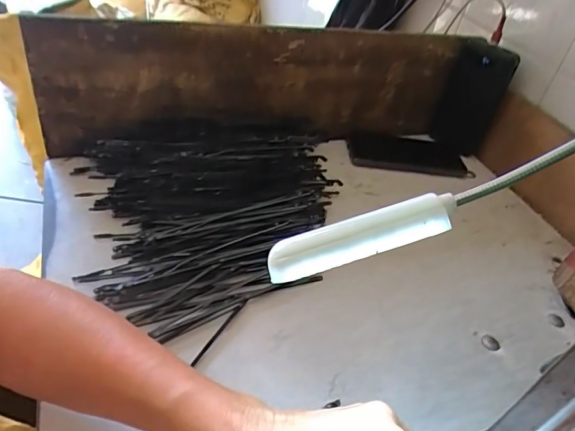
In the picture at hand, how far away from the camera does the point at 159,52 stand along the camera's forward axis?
49.0 cm

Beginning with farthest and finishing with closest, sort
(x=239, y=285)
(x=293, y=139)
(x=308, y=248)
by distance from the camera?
(x=293, y=139), (x=239, y=285), (x=308, y=248)

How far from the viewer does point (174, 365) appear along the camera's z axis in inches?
10.11

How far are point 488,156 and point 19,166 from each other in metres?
1.381

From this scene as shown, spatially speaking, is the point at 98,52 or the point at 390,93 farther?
the point at 390,93

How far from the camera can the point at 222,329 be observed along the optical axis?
1.269 feet

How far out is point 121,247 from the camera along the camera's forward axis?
1.422 ft

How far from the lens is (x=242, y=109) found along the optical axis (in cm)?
58.4

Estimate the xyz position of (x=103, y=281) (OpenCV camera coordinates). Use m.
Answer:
(-0.160, 0.058, 0.394)

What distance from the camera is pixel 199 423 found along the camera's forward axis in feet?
0.742

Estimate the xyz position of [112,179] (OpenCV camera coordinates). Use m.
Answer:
(-0.183, -0.038, 0.473)

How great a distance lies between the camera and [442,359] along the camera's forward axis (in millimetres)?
402

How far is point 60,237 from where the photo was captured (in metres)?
0.441

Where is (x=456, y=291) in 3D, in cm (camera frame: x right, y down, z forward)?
(17.3, 7.8, 46.0)

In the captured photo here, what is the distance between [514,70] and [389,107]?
0.170 m

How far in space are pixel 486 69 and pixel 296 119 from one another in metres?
0.270

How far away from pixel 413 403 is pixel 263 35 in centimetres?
41.5

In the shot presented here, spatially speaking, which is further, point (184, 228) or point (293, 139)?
point (293, 139)

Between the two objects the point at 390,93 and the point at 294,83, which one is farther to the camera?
the point at 390,93

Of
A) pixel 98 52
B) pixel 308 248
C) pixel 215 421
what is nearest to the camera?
pixel 308 248

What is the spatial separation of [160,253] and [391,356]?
0.231 meters

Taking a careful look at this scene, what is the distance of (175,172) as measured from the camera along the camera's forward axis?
481mm

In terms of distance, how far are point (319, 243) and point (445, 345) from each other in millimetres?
272
